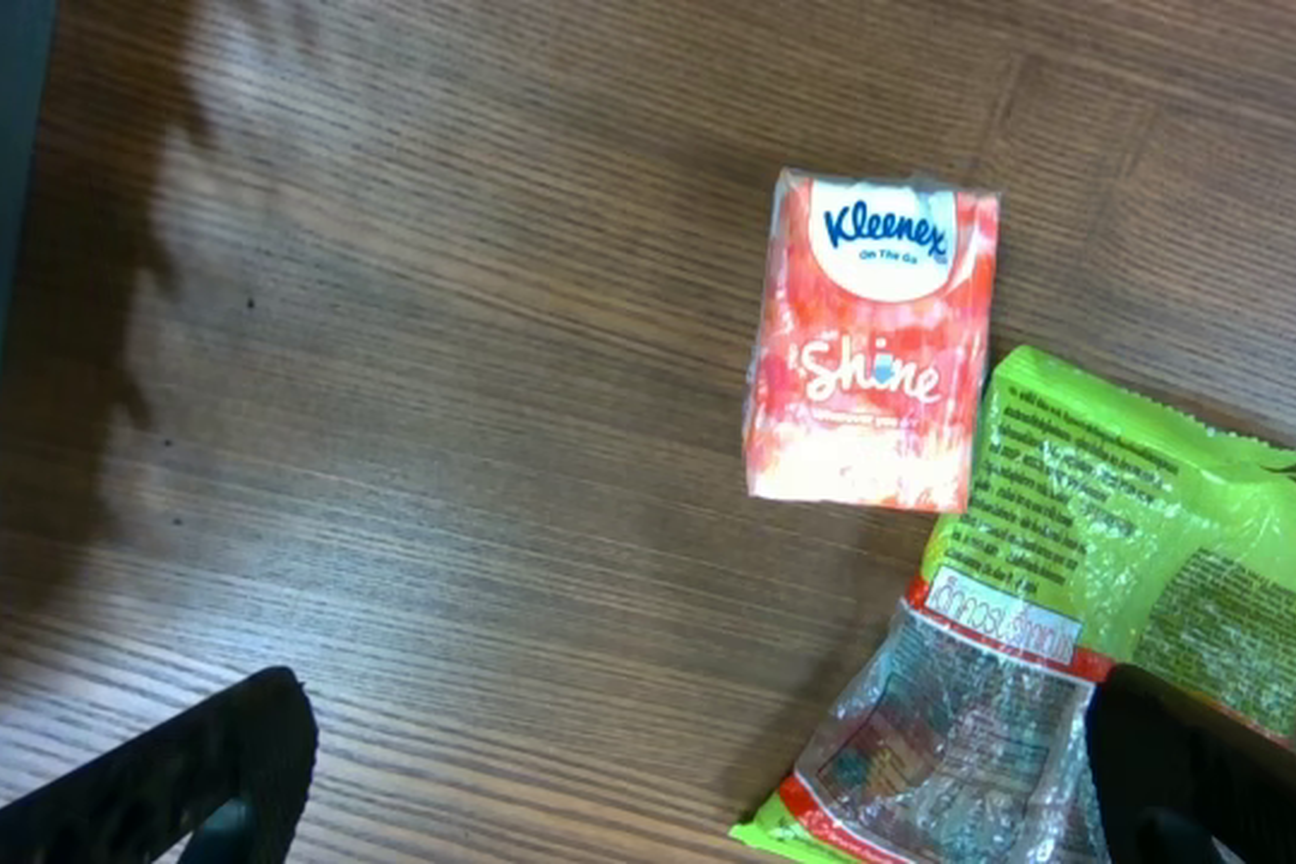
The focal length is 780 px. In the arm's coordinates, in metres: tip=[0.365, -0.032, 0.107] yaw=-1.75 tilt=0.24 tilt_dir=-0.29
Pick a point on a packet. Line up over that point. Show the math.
Packet: pixel (882, 250)
Where the gripper would land: (688, 461)
Gap right in the picture ≈ 0.042 m
Gap up in the picture ≈ 0.056 m
Picture right, in the arm's axes = (cos(yaw), sin(yaw)) = (cos(-1.75), sin(-1.75)) = (-0.178, -0.984)
Picture up, in the arm's axes = (-sin(yaw), cos(yaw)) = (0.984, -0.178)
Move = gap right · picture right + gap up · picture up = 0.042 · (-0.178, -0.984) + 0.056 · (0.984, -0.178) = (0.048, -0.051) m
Goal = tip + move = (0.365, -0.032) + (0.048, -0.051) = (0.413, -0.083) m
Distance to move = √(0.048² + (-0.051)²) = 0.070 m
Lined up already (within 0.02 m)? 0.070 ≥ 0.02, so no
